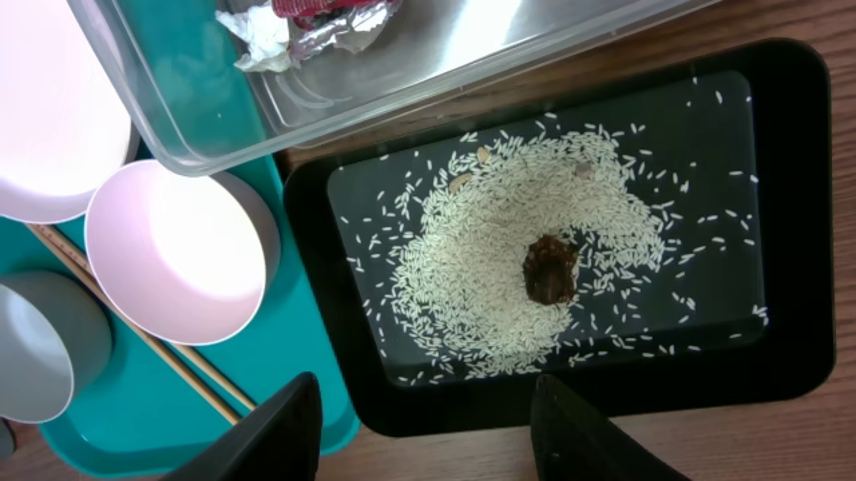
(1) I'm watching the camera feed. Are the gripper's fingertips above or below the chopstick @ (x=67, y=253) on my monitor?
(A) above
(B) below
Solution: B
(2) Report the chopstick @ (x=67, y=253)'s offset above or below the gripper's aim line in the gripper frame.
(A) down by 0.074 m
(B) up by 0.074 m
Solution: A
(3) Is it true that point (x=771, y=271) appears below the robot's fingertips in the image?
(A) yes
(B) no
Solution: B
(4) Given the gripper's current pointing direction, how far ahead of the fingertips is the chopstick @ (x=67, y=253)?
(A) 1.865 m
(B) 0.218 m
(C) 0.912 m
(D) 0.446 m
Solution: B
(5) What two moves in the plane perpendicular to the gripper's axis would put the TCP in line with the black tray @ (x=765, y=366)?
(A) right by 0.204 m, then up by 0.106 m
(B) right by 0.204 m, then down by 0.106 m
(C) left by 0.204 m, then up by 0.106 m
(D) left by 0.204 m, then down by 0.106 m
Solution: B
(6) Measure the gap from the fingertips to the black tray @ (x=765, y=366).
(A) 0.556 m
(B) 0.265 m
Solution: B
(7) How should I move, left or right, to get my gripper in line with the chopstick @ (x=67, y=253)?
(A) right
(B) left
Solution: B
